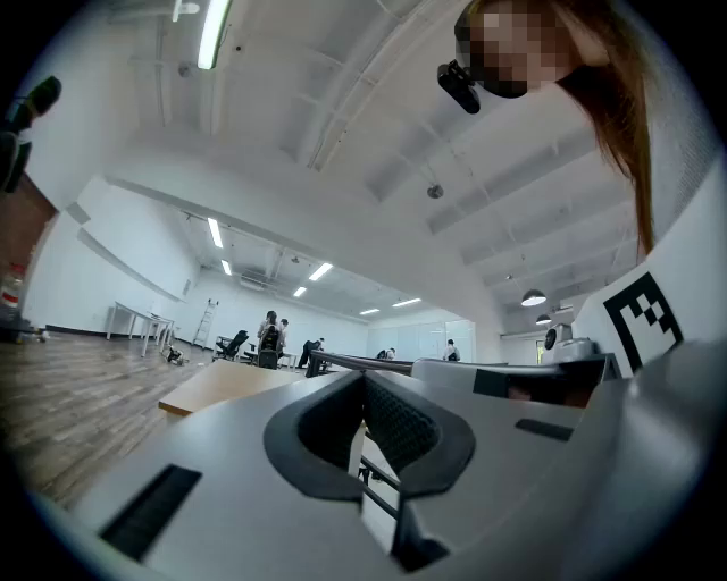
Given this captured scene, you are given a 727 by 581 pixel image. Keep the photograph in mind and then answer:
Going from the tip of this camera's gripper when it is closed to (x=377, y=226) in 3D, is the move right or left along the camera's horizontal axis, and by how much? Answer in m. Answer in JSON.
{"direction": "right", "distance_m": 0.240}

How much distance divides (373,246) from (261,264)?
4.80 metres

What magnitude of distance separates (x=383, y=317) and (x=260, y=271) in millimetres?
5236

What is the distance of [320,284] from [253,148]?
519.1 cm

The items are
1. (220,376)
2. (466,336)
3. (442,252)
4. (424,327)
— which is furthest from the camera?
(424,327)

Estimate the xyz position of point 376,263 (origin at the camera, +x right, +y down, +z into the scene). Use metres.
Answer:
(0.210, -0.384, 2.675)

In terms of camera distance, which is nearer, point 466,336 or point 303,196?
point 303,196

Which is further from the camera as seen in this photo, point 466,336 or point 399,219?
point 466,336

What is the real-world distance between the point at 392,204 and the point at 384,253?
117.0cm

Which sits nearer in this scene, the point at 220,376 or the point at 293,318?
the point at 220,376

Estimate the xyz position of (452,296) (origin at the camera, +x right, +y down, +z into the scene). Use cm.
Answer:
(215.6, 21.0, 386.0)

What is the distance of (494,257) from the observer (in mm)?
4244

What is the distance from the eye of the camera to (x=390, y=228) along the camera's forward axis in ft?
9.88

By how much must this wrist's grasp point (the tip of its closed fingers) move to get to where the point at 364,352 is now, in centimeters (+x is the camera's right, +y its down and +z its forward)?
(2.6, 258.5, 665.0)

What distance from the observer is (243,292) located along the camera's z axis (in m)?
5.95

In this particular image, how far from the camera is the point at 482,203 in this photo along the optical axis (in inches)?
107.35

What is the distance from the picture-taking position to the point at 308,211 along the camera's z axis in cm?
217.6

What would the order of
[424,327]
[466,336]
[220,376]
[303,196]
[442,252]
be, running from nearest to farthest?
[220,376]
[303,196]
[442,252]
[466,336]
[424,327]

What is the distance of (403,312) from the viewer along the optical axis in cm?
667.1

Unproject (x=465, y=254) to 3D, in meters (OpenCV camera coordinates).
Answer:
(2.988, -0.981, 4.556)

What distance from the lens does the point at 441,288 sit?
361.2 centimetres

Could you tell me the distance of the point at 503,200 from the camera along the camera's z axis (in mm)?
2691

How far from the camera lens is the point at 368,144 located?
211.6 cm

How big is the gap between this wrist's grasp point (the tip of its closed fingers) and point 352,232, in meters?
2.59

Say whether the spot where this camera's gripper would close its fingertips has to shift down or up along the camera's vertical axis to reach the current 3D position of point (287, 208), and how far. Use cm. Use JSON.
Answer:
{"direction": "up", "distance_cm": 109.9}

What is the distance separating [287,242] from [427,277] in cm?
267.3

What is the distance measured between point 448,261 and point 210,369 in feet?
15.20
